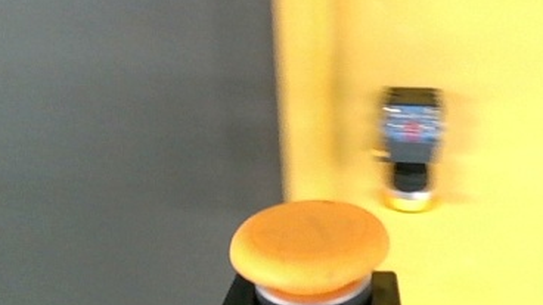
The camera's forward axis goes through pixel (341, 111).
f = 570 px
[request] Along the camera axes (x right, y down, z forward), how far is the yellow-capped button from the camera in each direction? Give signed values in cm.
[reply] (-0.7, 3.3, 13.6)
